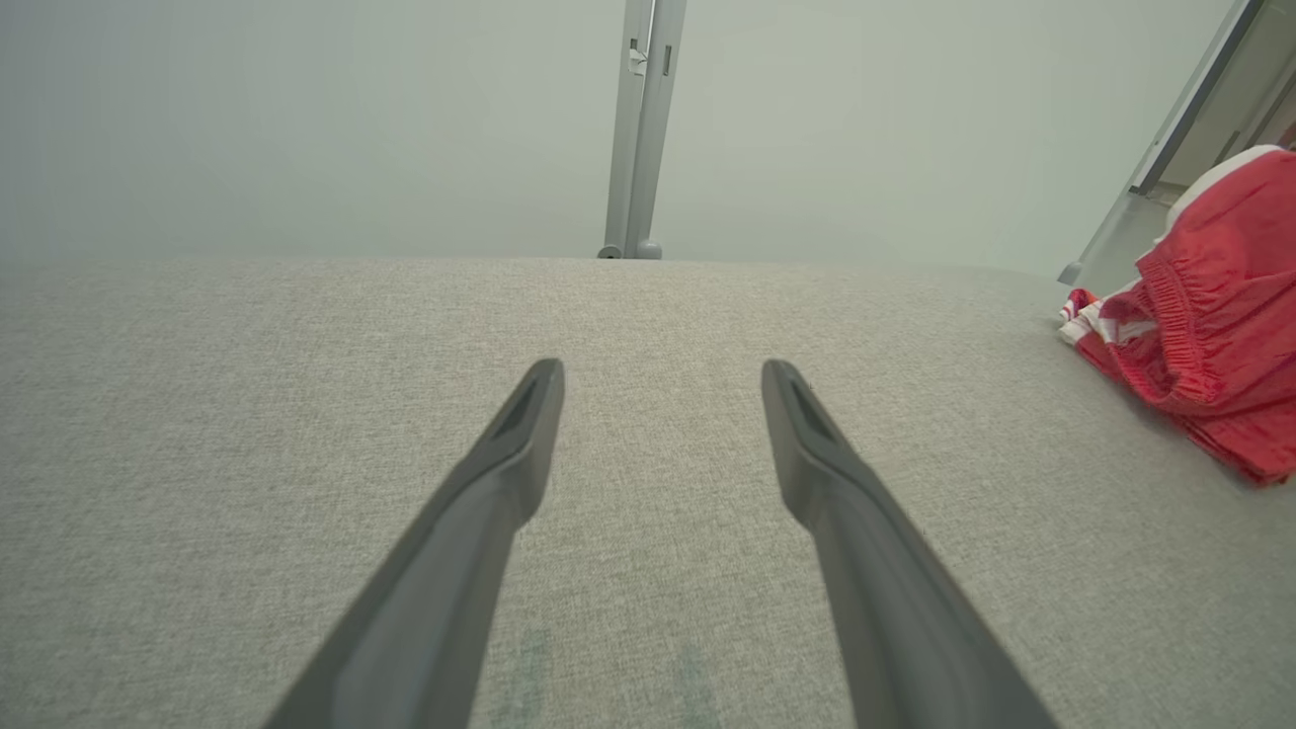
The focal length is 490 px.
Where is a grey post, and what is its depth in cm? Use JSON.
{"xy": [639, 122], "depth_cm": 63.9}
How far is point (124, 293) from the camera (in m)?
0.261
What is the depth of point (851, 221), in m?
0.814
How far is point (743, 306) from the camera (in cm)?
34.1
